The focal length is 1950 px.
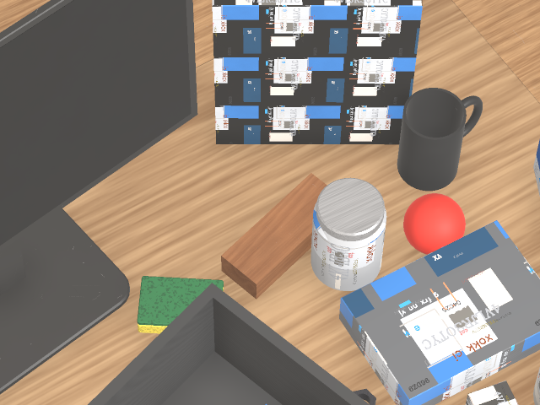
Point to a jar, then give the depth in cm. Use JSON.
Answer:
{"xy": [348, 234], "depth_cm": 198.9}

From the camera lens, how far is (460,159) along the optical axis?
85.77 inches

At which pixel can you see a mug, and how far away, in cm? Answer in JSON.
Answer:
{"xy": [435, 121], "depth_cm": 215.2}

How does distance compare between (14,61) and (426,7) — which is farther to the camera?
(426,7)

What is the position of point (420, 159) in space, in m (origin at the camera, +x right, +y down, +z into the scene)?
(0.163, -0.047, 2.106)

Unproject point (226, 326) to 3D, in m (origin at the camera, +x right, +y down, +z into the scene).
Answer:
(-0.044, 0.126, 1.975)

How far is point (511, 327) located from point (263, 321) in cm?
26.2

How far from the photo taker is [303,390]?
1.946 m

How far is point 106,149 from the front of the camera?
6.539 ft

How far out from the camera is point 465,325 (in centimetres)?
201.5

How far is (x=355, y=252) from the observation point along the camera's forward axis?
2013 millimetres

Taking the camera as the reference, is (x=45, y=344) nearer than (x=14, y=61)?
No

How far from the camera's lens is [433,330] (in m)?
2.011

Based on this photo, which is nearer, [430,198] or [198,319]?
[198,319]

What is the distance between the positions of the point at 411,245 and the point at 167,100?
310 mm

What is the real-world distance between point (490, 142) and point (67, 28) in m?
0.599

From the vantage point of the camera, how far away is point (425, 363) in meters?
1.991

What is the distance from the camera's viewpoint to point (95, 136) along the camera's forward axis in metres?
1.959

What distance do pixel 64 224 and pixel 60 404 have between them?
212 mm
